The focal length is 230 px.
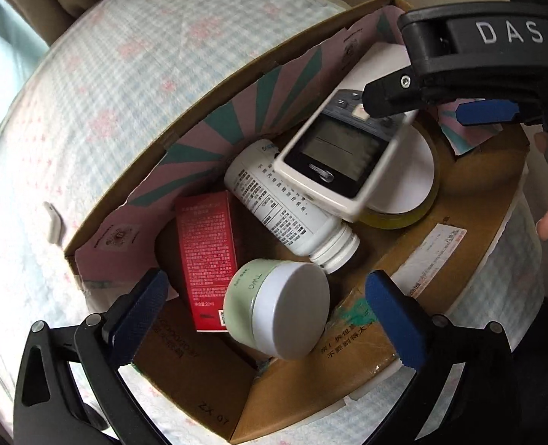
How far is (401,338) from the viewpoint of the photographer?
0.07 m

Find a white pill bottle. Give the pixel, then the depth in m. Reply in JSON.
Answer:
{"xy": [279, 207], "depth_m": 0.155}

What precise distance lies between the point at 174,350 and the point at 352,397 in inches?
4.79

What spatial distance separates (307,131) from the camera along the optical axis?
5.45 inches

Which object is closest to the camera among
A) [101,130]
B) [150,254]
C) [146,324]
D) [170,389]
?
[146,324]

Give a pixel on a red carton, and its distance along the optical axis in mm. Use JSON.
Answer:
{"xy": [207, 260], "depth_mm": 160}

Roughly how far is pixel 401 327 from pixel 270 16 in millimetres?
322

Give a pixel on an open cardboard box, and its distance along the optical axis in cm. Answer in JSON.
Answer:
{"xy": [470, 207], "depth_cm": 12.6}

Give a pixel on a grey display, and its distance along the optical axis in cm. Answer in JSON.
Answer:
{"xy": [340, 154], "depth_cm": 12.7}

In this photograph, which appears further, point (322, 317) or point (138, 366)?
point (322, 317)

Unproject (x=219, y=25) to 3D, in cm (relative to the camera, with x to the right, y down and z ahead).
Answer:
(-6.6, -23.9, 20.6)

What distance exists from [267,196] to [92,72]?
33.6 cm

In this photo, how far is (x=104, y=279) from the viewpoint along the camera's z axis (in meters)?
0.13

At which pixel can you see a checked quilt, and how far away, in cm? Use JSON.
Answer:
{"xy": [89, 97], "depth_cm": 21.2}

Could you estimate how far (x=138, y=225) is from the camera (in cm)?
15.3

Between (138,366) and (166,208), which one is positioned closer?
(138,366)

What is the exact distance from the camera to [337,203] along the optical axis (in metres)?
0.12

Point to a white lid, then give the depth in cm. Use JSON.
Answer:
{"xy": [279, 310], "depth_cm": 12.8}

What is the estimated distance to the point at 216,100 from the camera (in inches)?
4.31

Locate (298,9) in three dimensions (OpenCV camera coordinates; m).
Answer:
(0.033, -0.263, 0.201)

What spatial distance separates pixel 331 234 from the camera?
158mm

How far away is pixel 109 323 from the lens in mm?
67

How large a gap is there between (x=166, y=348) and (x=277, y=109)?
18.7 cm
